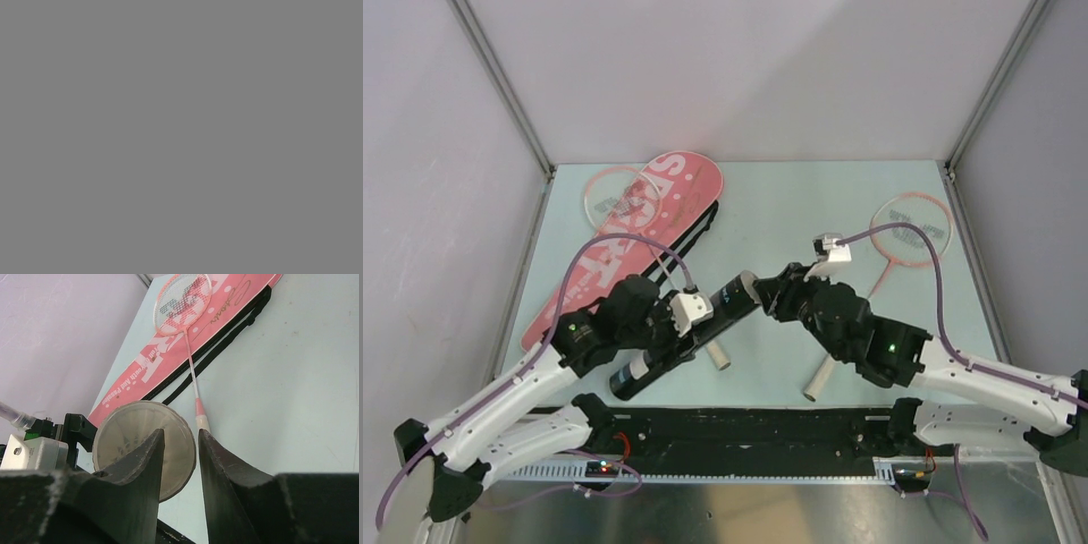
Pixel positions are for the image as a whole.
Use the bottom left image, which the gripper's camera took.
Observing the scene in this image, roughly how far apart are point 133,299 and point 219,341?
483 mm

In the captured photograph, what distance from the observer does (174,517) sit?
0.417 metres

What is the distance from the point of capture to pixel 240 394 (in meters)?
0.437

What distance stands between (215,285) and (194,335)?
0.160 meters

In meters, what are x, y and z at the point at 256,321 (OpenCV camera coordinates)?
(0.165, -0.196, 0.483)

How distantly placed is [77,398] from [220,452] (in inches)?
28.73

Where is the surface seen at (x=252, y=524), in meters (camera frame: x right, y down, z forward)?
(0.014, 0.023, 0.043)

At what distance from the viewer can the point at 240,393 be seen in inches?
17.22

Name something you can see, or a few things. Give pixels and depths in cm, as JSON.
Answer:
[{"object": "pale round lid", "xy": [126, 432], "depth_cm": 17.0}]

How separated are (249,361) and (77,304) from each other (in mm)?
561

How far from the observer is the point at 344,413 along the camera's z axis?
0.331 m

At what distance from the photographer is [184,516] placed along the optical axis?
1.333 feet

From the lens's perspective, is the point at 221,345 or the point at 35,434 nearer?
the point at 35,434

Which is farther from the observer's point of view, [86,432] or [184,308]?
[184,308]

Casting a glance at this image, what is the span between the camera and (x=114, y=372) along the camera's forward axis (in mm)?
708

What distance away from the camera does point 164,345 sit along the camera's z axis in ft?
1.973

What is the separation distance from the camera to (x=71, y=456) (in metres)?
0.248

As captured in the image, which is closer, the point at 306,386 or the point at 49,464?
the point at 49,464
